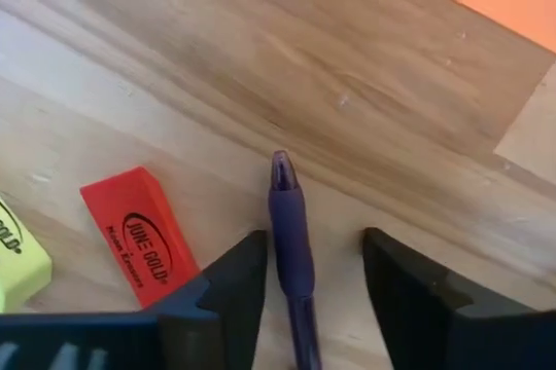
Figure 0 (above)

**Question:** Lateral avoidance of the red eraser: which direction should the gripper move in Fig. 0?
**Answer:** Right

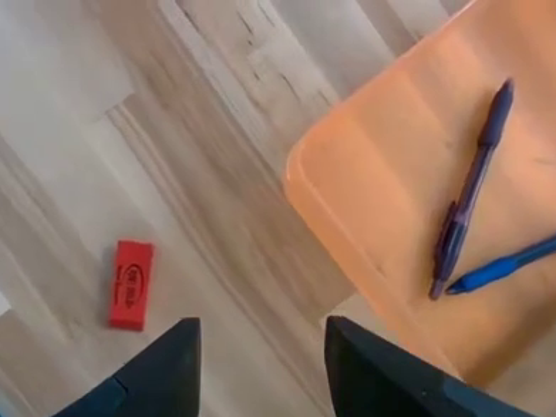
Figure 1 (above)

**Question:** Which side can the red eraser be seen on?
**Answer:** Left

